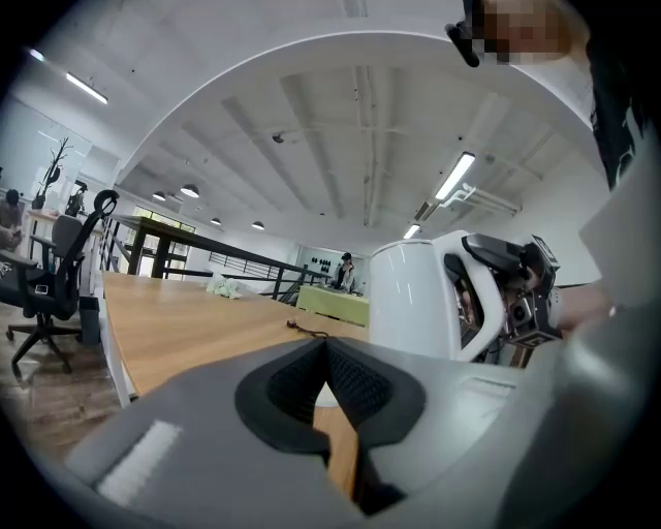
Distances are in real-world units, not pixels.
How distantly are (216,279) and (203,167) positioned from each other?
6.346 metres

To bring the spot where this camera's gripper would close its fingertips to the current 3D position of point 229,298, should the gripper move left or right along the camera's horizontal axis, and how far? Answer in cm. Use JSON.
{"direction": "left", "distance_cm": 51.5}

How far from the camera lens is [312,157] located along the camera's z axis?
338.1 cm

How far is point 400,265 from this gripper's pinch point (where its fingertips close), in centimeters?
16.2

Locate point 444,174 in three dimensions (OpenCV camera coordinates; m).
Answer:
(2.473, -1.897, 2.598)

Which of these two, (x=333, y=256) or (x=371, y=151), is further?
(x=333, y=256)

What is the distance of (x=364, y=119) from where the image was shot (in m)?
1.993

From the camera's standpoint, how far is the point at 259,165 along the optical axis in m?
4.322

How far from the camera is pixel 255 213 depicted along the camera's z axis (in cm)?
712.7

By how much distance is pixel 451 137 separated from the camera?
1.773 m

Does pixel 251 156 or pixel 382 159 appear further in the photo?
pixel 251 156

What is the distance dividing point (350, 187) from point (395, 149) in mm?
2151

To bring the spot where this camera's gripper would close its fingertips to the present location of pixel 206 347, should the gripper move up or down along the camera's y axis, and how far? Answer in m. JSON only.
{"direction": "down", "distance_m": 0.141}

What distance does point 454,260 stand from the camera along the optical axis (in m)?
0.179

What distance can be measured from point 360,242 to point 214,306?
6.281 m

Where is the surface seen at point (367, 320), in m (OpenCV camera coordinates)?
(0.575, 0.853, 2.190)

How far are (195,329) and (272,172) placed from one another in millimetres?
5500

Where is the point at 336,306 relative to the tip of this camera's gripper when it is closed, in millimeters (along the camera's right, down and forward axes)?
(112, 598, 2186)

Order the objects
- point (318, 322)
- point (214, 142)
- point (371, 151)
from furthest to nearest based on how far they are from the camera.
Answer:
point (214, 142) → point (371, 151) → point (318, 322)

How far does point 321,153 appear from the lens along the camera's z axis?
3401mm

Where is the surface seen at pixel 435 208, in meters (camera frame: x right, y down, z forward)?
(2.386, -1.227, 2.977)

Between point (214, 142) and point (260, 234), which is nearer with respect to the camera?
point (214, 142)

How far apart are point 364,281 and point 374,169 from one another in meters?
4.195

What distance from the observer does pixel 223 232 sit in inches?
281.47

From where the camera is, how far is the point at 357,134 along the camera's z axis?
2594 mm

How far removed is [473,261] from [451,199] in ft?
11.112

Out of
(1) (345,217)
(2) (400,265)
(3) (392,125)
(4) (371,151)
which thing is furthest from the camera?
(1) (345,217)
